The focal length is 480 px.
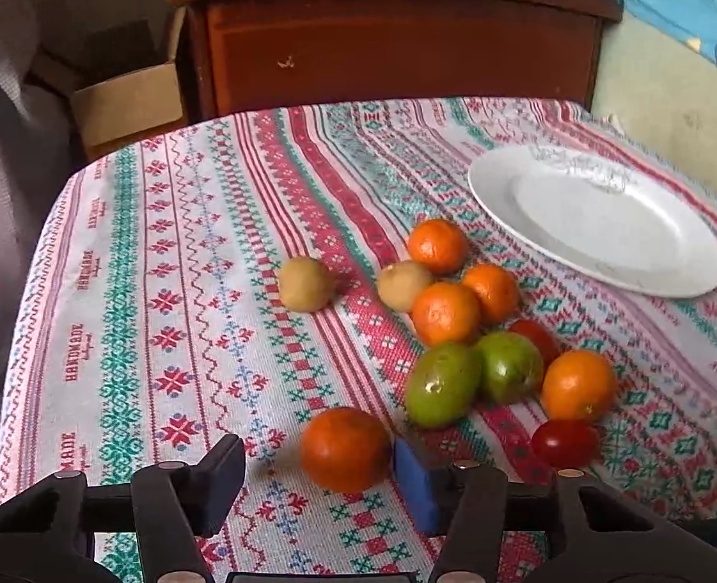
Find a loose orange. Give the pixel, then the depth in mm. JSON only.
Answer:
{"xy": [346, 449], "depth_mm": 149}

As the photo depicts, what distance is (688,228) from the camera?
312 mm

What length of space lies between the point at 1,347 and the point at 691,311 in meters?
0.64

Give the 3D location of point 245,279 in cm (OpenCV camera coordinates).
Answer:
(-6.0, -0.7, 25.1)

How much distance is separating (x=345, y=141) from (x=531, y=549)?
34.3 cm

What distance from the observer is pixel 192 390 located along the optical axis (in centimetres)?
19.4

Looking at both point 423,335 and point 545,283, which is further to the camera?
point 545,283

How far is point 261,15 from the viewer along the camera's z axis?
1.144 ft

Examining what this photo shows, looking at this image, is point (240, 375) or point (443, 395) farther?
point (240, 375)

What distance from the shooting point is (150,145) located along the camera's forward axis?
0.37 metres

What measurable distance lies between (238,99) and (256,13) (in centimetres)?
8.0

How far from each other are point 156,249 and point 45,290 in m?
0.07

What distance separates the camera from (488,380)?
0.18 meters

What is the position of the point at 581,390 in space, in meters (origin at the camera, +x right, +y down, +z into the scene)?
(0.088, 0.037, 0.170)

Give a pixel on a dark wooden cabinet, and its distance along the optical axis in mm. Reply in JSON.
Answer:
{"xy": [386, 35], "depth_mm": 395}

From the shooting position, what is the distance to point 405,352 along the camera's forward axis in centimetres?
21.3

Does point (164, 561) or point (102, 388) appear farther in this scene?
point (102, 388)

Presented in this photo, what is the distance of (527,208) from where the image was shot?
0.32 metres

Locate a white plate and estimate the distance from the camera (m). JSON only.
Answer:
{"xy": [610, 227], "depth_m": 0.308}

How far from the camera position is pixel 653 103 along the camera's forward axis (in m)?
0.44
